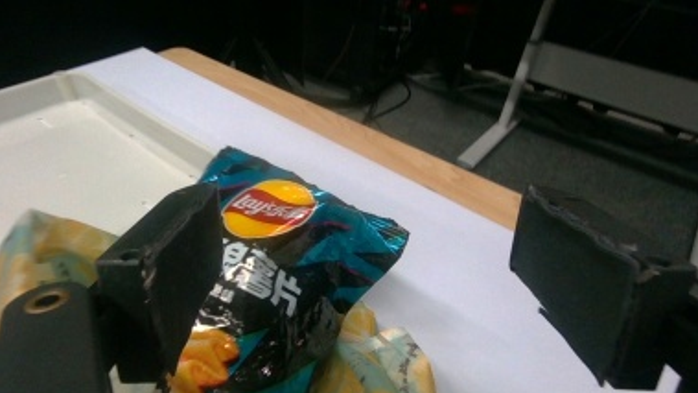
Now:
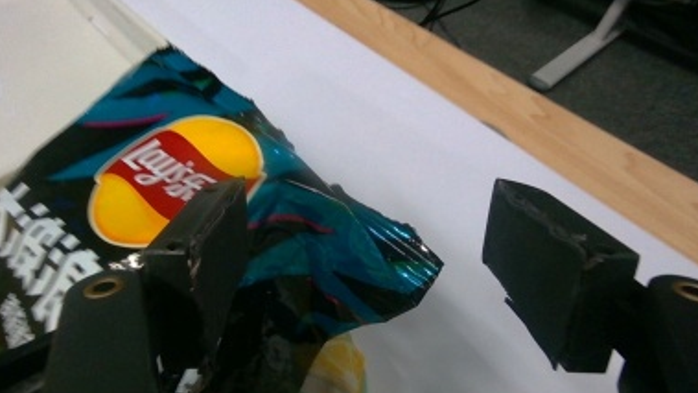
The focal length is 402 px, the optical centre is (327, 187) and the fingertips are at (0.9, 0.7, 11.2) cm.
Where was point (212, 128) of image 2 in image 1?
[279, 185]
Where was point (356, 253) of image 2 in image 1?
[366, 237]
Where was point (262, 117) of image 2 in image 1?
[301, 179]
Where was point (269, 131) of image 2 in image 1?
[309, 185]
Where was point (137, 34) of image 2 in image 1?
[178, 143]
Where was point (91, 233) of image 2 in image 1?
[233, 235]
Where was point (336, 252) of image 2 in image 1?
[354, 240]
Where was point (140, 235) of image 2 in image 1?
[263, 231]
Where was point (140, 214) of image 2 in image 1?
[257, 225]
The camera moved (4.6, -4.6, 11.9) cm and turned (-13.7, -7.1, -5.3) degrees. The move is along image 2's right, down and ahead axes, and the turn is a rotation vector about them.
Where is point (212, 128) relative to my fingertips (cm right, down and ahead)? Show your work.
Match in image 1: (279, 185)
Lens distortion: small
Corrected for the turn = (279, 185) rotated by (13.7, 7.1, 5.3) degrees = (333, 85)
Parallax in x = 333 − 212 = 121 px
Pixels from centre = 333 − 327 = 6 px
Depth = (focal length × move right − pixels from centre × move ahead) / parallax = (402 × 4.6 − 6 × 11.9) / 121 = (1849.2 − 71.4) / 121 = 1777.8 / 121 = 14.7 cm
Right of the camera = (x − centre x) × depth / focal length = (212 − 327) × 14.7 / 402 = -4.2 cm
Down from the camera = (y − centre y) × depth / focal length = (128 − 187) × 14.7 / 402 = -2.2 cm
Offset = (right, down, depth) − fingertips = (-4.2, -2.2, 14.7) − (0.9, 0.7, 11.2) = (-5.1, -2.9, 3.5) cm
Between the fingers? no
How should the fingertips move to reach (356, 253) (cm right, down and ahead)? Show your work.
Match in image 1: (366, 237)
Lens distortion: small
Corrected for the turn = (366, 237) rotated by (13.7, 7.1, 5.3) degrees = (417, 146)
Parallax in y = 146 − 253 = -107 px
Pixels from centre = 146 − 187 = -41 px
Depth = (focal length × move down − pixels from centre × move ahead) / parallax = (402 × (-4.6) − (-41) × 11.9) / (-107) = (-1849.2 − (-487.9)) / (-107) = -1361.3 / (-107) = 12.7 cm
Right of the camera = (x − centre x) × depth / focal length = (356 − 327) × 12.7 / 402 = 0.9 cm
Down from the camera = (y − centre y) × depth / focal length = (253 − 187) × 12.7 / 402 = 2.1 cm
Offset = (right, down, depth) − fingertips = (0.9, 2.1, 12.7) − (0.9, 0.7, 11.2) = (0.0, 1.4, 1.5) cm
Between the fingers? no
